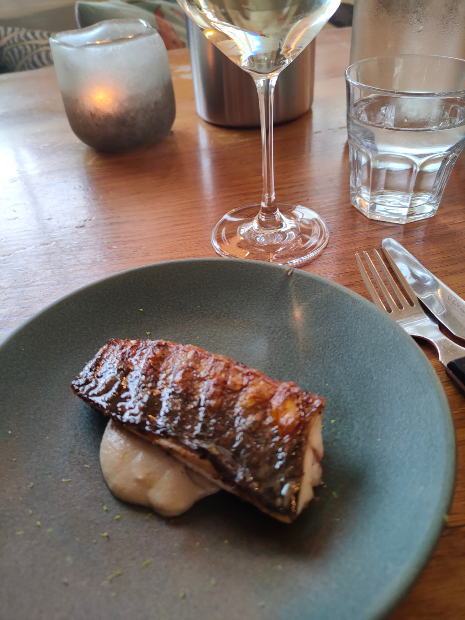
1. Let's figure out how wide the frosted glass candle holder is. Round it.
0.08 meters.
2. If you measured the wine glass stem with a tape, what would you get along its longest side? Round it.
0.09 meters.
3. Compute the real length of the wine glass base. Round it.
0.07 meters.
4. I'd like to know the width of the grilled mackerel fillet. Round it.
0.05 meters.
